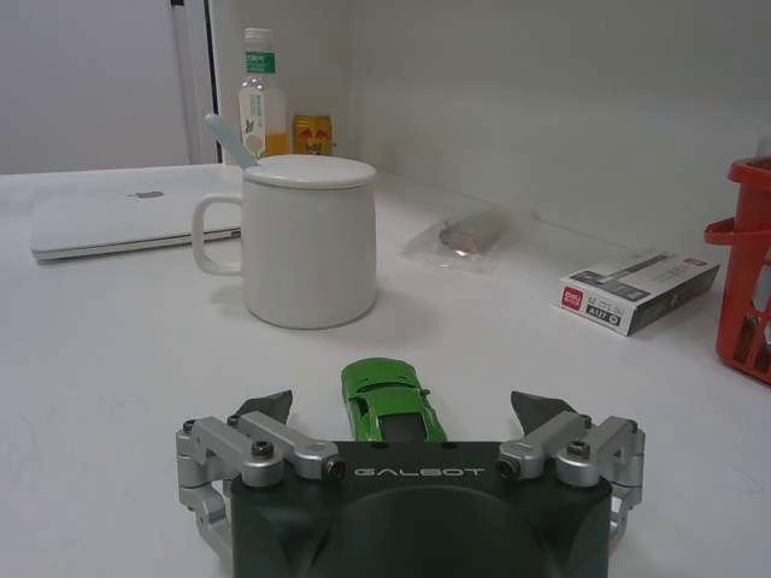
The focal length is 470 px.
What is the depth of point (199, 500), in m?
0.158
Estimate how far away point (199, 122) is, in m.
2.114
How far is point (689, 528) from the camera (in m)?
0.180
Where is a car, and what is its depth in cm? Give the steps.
Location: (388, 401)
Opposite edges: (343, 399), (429, 400)
Apparent span = √((429 - 343)² + (400 - 399)²) = 86 px
Actual span ≈ 3.9 cm
Depth = focal length × actual span / apparent span = 470 × 3.9 / 86 = 21.3 cm
